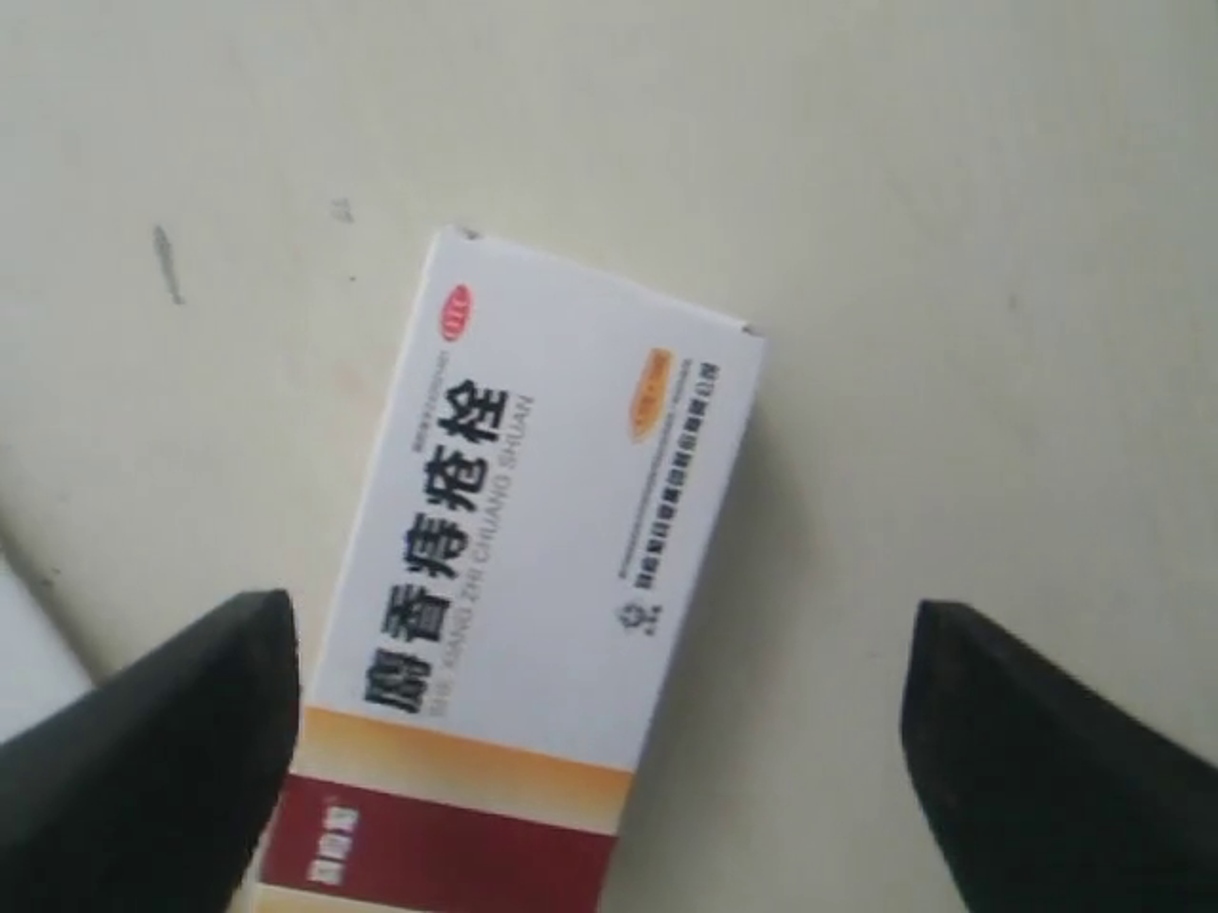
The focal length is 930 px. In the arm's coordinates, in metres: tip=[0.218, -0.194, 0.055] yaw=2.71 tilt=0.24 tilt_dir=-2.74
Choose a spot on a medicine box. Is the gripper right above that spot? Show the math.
Medicine box: pixel (543, 609)
Going straight down, the gripper lands at: (577, 564)
Offset right in the image: about -0.007 m
Offset up in the image: about -0.007 m
Image right, in the arm's axes = (cos(yaw), sin(yaw)) = (cos(2.71), sin(2.71)) = (-0.908, 0.418)
Image up, in the arm's axes = (-sin(yaw), cos(yaw)) = (-0.418, -0.908)
Move = offset right * image right + offset up * image up = -0.007 * (-0.908, 0.418) + (-0.007) * (-0.418, -0.908) = (0.009, 0.003) m
Target = tip + move = (0.218, -0.194) + (0.009, 0.003) = (0.227, -0.191) m
Distance to move = sqrt(0.009^2 + 0.003^2) = 0.009 m
Lined up (within 0.02 m)? 0.009 < 0.02, so yes
